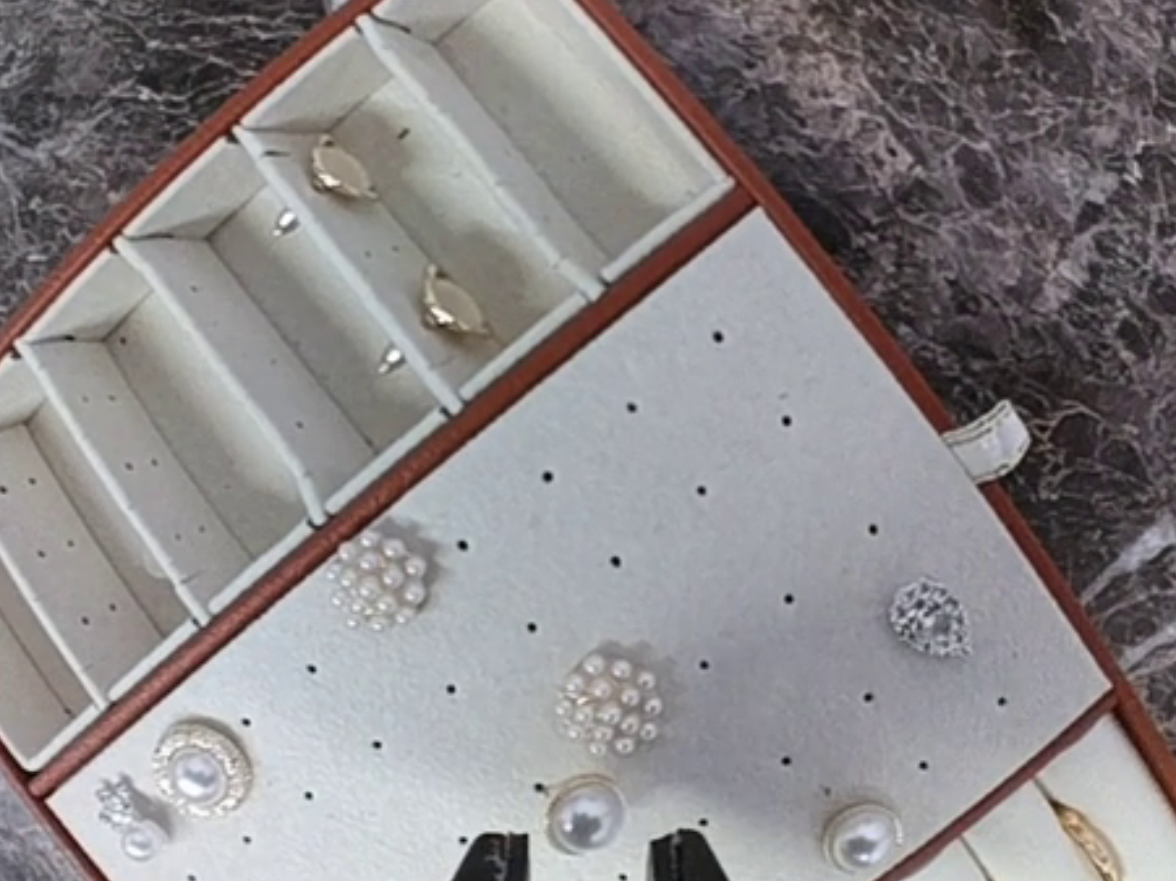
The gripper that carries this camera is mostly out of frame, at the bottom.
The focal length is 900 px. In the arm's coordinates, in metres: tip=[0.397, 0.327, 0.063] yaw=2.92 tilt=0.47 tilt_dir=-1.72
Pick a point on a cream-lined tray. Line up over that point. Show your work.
Cream-lined tray: pixel (680, 466)
Where the gripper would land: (594, 793)
Offset right in the image ~ 0.011 m
Offset up in the image ~ 0.046 m
Image right, in the arm's axes = (cos(yaw), sin(yaw)) = (cos(2.92), sin(2.92)) = (-0.976, 0.220)
Image up, in the arm's axes = (-sin(yaw), cos(yaw)) = (-0.220, -0.976)
Move = offset right * image right + offset up * image up = 0.011 * (-0.976, 0.220) + 0.046 * (-0.220, -0.976) = (-0.021, -0.042) m
New position = tip + move = (0.397, 0.327) + (-0.021, -0.042) = (0.376, 0.285) m
Distance to move = sqrt((-0.021)**2 + (-0.042)**2) = 0.047 m
Lined up before moving (within 0.02 m)? 0.047 >= 0.02, so no
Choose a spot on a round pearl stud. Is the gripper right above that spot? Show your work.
Round pearl stud: pixel (861, 837)
Where the gripper would land: (594, 793)
Offset right in the image ~ 0.037 m
Offset up in the image ~ -0.007 m
Image right, in the arm's axes = (cos(yaw), sin(yaw)) = (cos(2.92), sin(2.92)) = (-0.976, 0.220)
Image up, in the arm's axes = (-sin(yaw), cos(yaw)) = (-0.220, -0.976)
Move = offset right * image right + offset up * image up = 0.037 * (-0.976, 0.220) + (-0.007) * (-0.220, -0.976) = (-0.035, 0.015) m
New position = tip + move = (0.397, 0.327) + (-0.035, 0.015) = (0.362, 0.342) m
Distance to move = sqrt((-0.035)**2 + 0.015**2) = 0.038 m
Lined up (within 0.02 m)? 0.038 >= 0.02, so no
